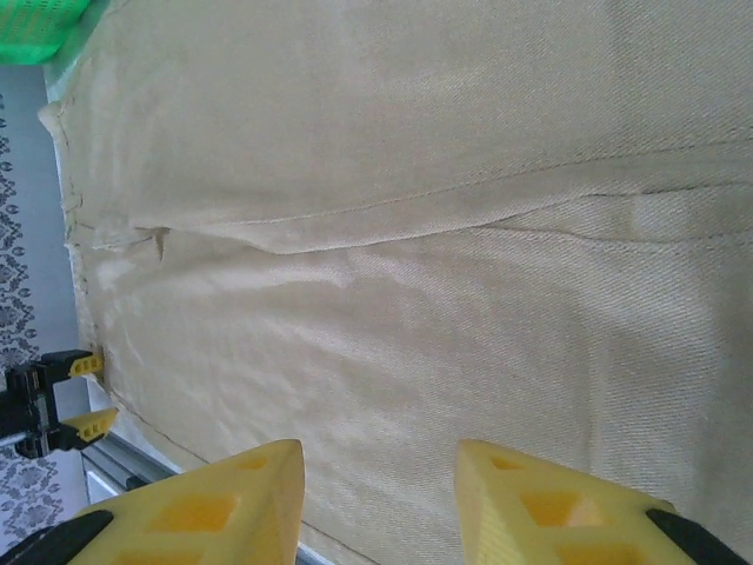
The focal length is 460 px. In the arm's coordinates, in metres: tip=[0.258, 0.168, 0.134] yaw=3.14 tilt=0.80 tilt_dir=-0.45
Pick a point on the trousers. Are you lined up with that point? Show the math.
Trousers: at (412, 236)
Going straight down, the gripper lands at: (589, 345)
Gap right in the picture ≈ -0.087 m
Gap up in the picture ≈ 0.042 m
Picture right, in the arm's axes = (cos(yaw), sin(yaw)) = (cos(3.14), sin(3.14)) = (-1.000, 0.002)
Picture up, in the arm's axes = (-sin(yaw), cos(yaw)) = (-0.002, -1.000)
Move = gap right × picture right + gap up × picture up = -0.087 × (-1.000, 0.002) + 0.042 × (-0.002, -1.000) = (0.087, -0.042) m
Goal = tip + move = (0.258, 0.168) + (0.087, -0.042) = (0.345, 0.126) m
Distance to move = √(0.087² + (-0.042)²) = 0.097 m
Lined up (within 0.02 m)? 0.097 ≥ 0.02, so no
